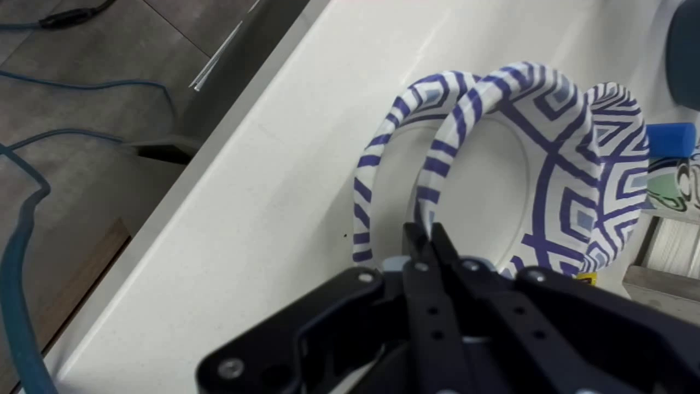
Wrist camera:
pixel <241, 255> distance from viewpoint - 20 centimetres.
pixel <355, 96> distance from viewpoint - 22 centimetres.
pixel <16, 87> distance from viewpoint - 78 centimetres.
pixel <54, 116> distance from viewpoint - 82 centimetres.
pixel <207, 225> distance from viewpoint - 18 centimetres.
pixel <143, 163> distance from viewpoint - 91 centimetres.
